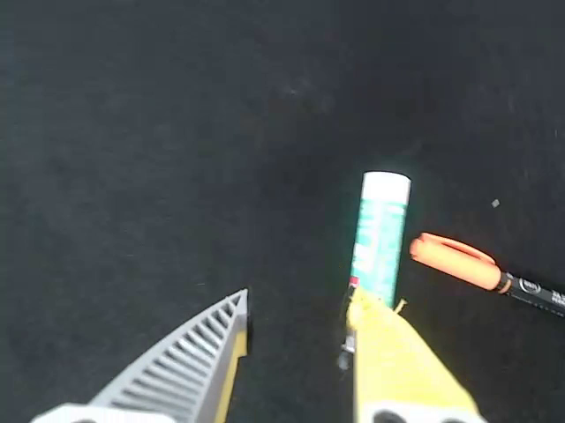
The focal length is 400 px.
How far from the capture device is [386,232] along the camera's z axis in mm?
184

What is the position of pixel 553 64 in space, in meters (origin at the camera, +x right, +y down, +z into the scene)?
(0.140, -0.072, 0.199)

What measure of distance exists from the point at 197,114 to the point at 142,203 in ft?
0.162

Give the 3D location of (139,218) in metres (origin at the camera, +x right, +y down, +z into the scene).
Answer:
(-0.063, 0.004, 0.189)

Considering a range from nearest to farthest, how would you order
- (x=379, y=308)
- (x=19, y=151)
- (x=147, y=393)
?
1. (x=147, y=393)
2. (x=379, y=308)
3. (x=19, y=151)

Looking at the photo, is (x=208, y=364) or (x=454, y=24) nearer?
(x=208, y=364)

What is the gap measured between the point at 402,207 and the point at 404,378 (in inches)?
4.35

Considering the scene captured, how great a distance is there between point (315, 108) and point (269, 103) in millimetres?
22

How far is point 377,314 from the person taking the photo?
0.374 feet

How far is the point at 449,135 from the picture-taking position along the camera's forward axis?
196mm

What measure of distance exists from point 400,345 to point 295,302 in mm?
98

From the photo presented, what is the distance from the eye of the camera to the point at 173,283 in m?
0.190

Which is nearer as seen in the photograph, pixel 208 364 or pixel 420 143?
pixel 208 364

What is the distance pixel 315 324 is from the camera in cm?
19.3

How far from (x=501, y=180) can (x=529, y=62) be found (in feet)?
0.198

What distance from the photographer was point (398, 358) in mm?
92

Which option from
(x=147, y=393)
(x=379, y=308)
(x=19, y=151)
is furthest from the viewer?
(x=19, y=151)

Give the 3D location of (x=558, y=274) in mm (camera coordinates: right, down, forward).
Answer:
(141, 32, 199)

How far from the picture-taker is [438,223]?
19.6 cm

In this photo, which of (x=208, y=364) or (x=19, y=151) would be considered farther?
(x=19, y=151)

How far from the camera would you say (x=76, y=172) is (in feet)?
0.615

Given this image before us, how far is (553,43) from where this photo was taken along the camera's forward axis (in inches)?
7.84

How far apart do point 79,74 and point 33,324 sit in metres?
0.118
